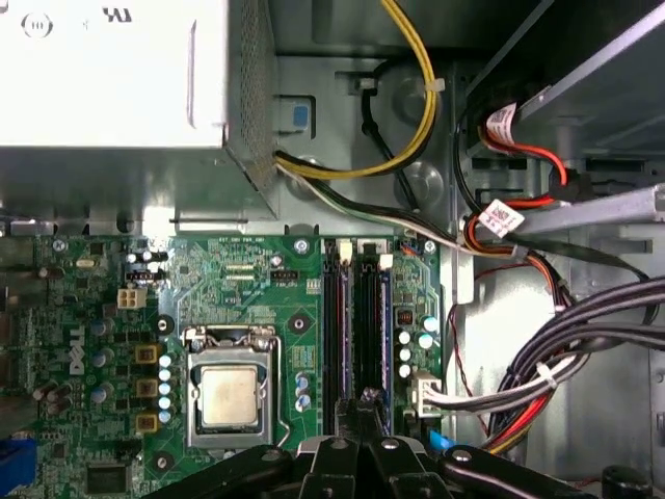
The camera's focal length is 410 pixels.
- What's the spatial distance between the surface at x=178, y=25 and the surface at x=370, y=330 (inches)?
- ~6.6in.
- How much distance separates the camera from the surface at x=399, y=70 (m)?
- ~0.247m.
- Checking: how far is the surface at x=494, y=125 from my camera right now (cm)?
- ~18.3cm.
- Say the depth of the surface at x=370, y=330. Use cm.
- ~22.1cm.
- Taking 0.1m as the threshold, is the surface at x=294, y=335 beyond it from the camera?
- Yes.
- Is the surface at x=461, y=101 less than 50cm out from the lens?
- Yes.
